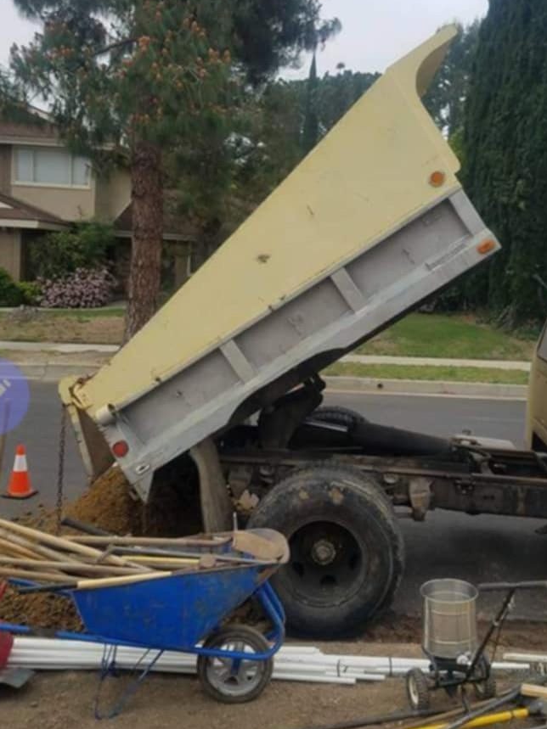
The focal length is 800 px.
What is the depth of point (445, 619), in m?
3.50
